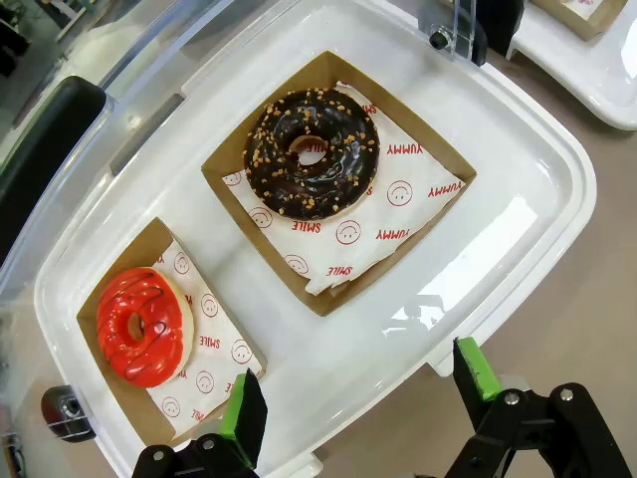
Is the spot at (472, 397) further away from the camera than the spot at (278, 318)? No.
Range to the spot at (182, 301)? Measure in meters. 0.246
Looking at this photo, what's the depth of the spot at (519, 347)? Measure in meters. 0.216
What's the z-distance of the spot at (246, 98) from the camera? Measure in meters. 0.277
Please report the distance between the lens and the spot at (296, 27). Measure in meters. 0.275
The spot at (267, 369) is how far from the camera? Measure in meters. 0.244
